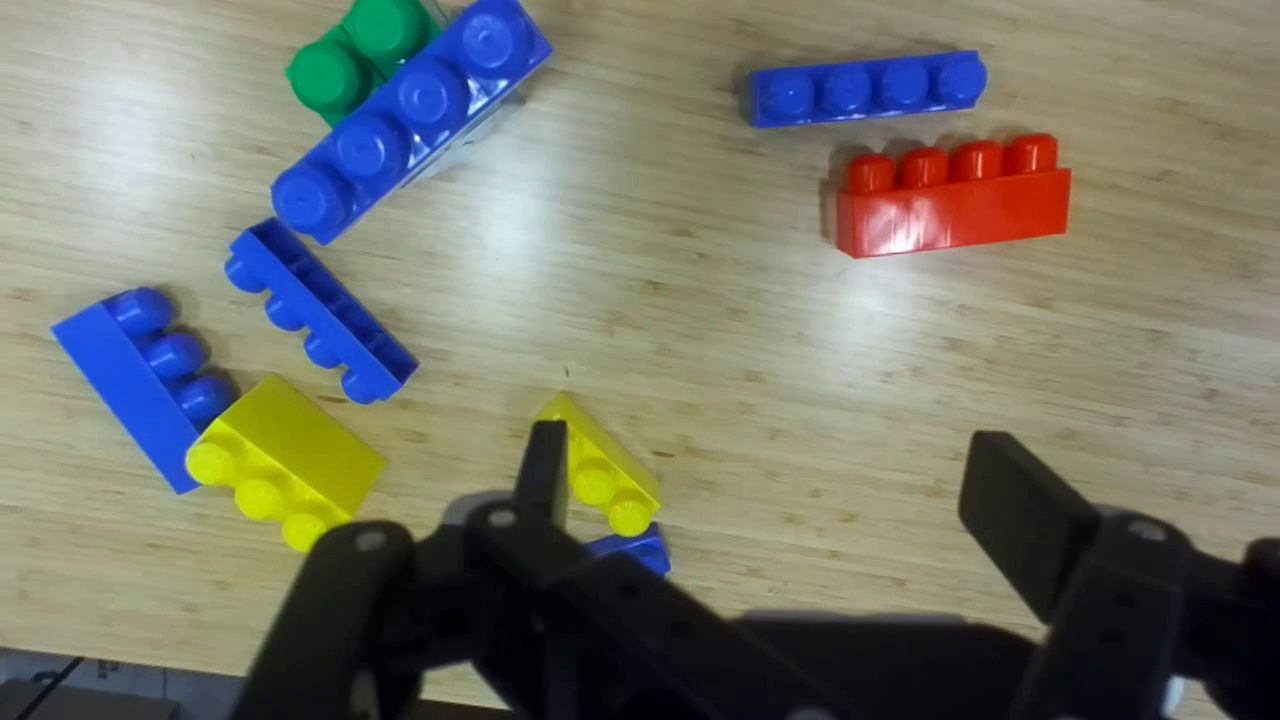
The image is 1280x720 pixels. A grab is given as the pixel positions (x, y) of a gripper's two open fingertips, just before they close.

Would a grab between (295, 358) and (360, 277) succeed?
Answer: Yes

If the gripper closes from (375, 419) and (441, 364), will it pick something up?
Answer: No

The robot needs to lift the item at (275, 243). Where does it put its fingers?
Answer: [[293, 343], [359, 282]]

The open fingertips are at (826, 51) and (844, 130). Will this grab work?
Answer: Yes

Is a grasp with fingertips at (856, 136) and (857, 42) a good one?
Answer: Yes

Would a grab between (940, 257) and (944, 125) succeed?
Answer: Yes

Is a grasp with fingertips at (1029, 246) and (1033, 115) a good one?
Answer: No

